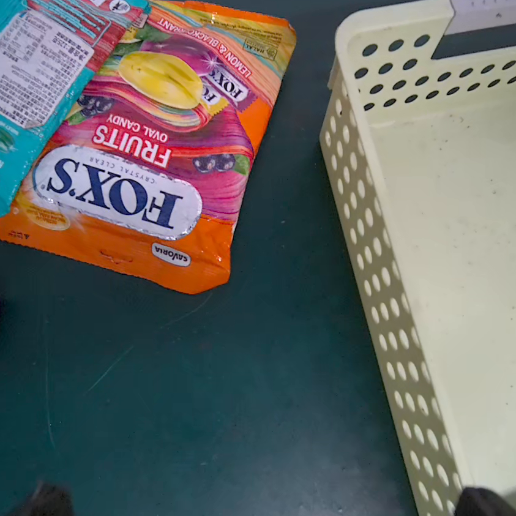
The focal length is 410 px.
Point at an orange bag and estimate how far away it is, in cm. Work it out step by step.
Position in the image: (133, 186)
Endpoints: (108, 268), (183, 3)
Span in pixels = √((183 - 108)² + (268 - 3)²) = 275 px
Real span ≈ 17.0 cm
Depth = focal length · real span / span in pixels = 410 · 17.0 / 275 = 25.3 cm
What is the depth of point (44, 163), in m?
0.23
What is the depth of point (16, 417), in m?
0.23
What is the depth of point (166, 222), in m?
0.23
